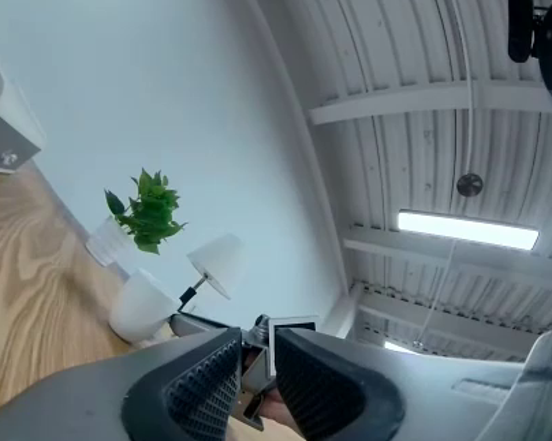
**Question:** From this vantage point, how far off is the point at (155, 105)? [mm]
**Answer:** 1010 millimeters

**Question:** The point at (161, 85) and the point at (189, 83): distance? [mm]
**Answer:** 190 millimeters

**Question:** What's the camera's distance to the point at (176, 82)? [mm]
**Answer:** 1073 millimeters

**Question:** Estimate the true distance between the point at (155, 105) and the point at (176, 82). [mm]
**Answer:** 224 millimeters

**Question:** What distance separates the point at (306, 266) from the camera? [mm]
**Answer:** 2330 millimeters

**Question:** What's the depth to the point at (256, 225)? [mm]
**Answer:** 1714 millimeters

